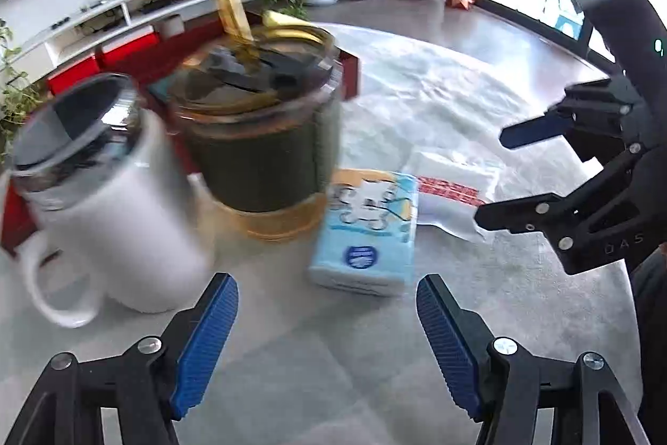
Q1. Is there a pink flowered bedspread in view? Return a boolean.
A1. False

Q2. Where in the image can you see the blue tissue pack?
A2. (366,229)

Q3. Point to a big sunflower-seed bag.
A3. Not in this picture.

